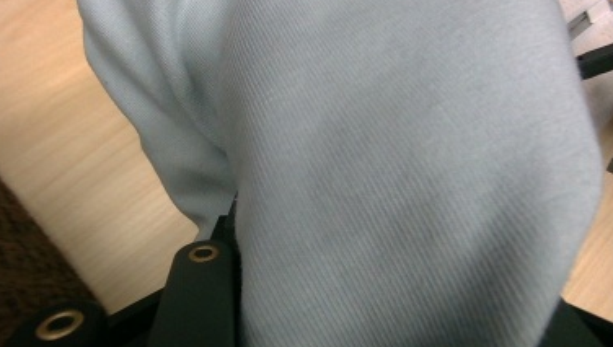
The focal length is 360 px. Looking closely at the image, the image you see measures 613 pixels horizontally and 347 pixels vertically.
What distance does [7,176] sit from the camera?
236mm

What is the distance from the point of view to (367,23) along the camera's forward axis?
7.2 cm

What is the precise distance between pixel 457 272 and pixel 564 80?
0.04m

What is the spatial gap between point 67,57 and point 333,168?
29.3 cm

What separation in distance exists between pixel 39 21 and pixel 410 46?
0.33 m

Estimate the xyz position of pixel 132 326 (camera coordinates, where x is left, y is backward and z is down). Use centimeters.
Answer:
(3.4, -6.9, 3.0)

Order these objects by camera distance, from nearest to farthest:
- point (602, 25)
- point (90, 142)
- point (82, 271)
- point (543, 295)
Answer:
point (543, 295)
point (82, 271)
point (90, 142)
point (602, 25)

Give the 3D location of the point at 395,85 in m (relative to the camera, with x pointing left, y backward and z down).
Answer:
(-0.017, -0.068, -0.017)

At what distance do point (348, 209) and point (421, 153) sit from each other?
0.02m

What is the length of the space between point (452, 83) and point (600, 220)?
1.015 ft

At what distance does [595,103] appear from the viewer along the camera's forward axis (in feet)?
1.06

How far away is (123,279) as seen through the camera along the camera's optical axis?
8.93 inches

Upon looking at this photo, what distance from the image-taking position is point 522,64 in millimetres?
64

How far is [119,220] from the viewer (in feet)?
0.78

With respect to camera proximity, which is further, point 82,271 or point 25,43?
point 25,43

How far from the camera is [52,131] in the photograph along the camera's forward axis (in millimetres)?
251

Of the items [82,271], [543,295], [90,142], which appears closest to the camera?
[543,295]

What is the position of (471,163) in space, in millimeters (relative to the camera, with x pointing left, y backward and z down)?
(-28, -61, -2)

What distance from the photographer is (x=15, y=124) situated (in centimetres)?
24.8

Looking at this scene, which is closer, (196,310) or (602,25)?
(196,310)

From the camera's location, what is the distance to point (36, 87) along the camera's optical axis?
25.9 cm

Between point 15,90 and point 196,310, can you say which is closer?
point 196,310
